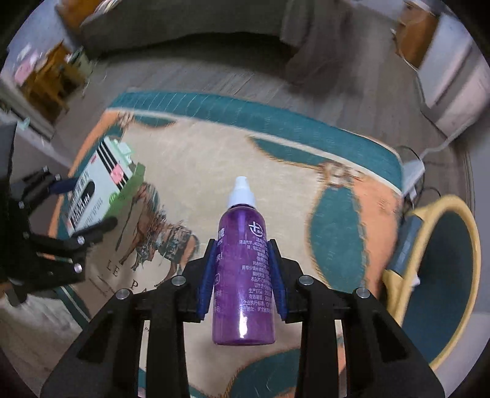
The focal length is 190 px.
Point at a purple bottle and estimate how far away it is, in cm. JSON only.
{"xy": [242, 314], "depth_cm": 7.6}
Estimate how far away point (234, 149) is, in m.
0.200
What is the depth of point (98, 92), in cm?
72.0
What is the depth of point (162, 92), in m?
0.243
